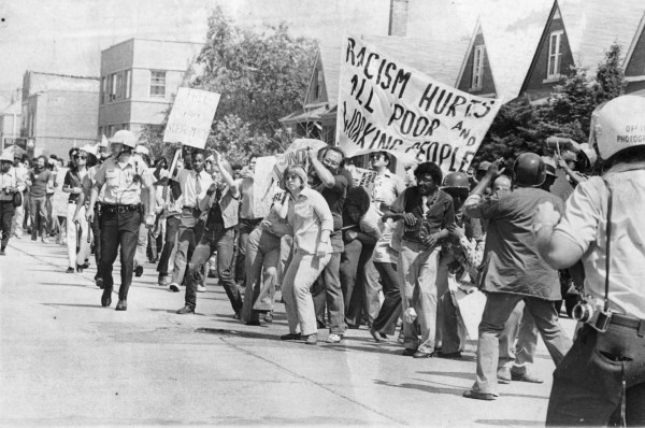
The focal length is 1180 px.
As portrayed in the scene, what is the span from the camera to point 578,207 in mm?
4547

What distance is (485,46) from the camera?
41.2 metres

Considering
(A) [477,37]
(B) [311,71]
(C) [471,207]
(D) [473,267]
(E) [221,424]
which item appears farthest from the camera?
(B) [311,71]

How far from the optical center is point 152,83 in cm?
6750

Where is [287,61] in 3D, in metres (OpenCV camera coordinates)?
(-1.53, -6.66, 51.66)

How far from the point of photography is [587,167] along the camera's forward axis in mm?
6336

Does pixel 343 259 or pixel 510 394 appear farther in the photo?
pixel 343 259

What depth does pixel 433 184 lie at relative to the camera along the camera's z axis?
10664mm

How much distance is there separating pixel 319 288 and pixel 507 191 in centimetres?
348

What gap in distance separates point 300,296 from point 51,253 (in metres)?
12.2

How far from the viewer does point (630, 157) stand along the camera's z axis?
4680 mm

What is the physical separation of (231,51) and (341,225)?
3859cm

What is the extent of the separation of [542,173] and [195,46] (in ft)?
175

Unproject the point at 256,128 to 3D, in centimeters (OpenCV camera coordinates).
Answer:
(-296, -383, 5284)

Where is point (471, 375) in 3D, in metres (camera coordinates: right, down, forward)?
(1.20, 1.31, 9.55)

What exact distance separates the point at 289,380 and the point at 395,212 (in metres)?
2.69

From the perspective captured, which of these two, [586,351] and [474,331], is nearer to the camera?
[586,351]

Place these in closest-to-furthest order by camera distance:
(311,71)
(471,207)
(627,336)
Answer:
(627,336) < (471,207) < (311,71)

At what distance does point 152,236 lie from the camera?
2233 centimetres

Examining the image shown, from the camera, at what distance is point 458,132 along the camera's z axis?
41.8ft

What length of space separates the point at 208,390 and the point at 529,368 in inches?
134

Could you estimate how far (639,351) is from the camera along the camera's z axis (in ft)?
14.4

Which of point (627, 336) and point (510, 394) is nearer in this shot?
point (627, 336)
